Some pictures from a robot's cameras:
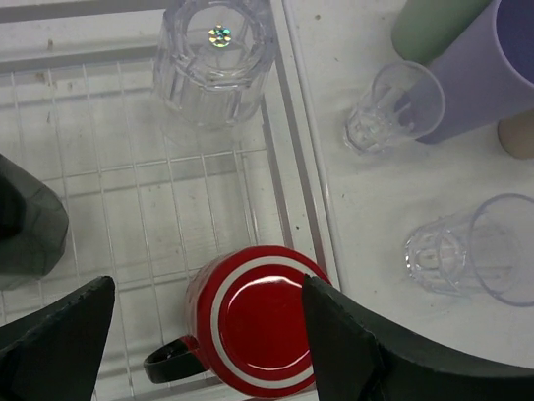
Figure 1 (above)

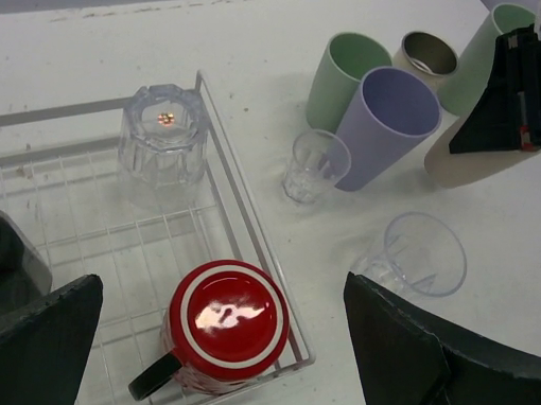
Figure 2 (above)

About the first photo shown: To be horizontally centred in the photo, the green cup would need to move left.
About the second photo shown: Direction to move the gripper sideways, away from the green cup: left.
